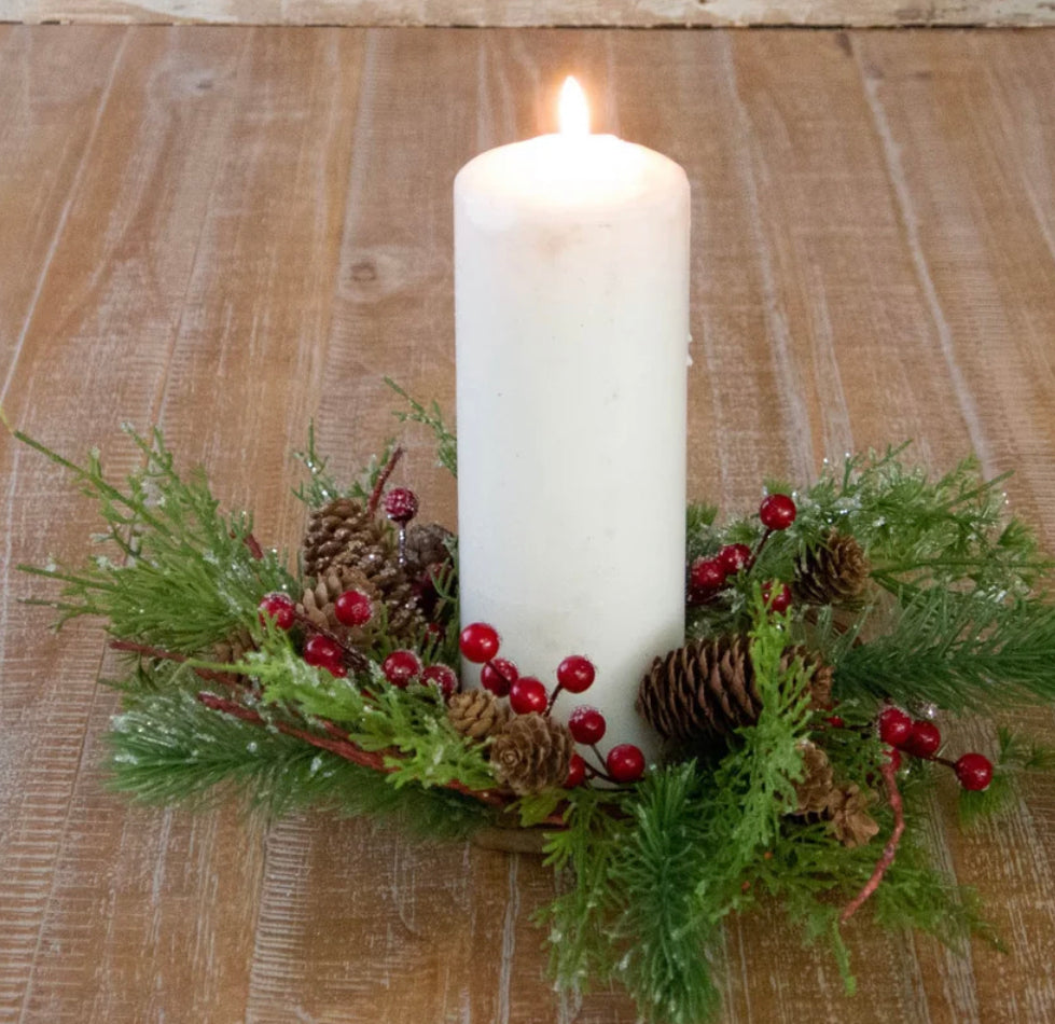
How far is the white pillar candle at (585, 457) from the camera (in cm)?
50.1
